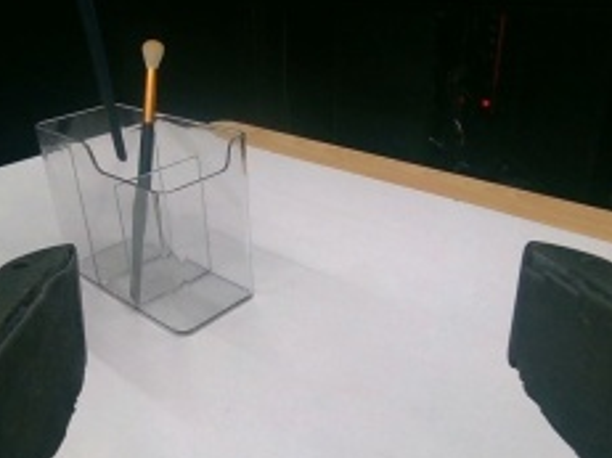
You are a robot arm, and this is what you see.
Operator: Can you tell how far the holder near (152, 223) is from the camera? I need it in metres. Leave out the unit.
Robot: 0.285
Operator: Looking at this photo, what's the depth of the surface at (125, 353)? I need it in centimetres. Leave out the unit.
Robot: 29.8
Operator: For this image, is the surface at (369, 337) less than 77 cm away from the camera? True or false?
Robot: true
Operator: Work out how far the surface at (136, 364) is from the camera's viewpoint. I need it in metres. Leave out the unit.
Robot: 0.290
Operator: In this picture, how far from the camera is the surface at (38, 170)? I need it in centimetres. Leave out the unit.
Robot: 55.3
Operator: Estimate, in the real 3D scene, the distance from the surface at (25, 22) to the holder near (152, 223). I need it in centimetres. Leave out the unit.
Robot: 90.6
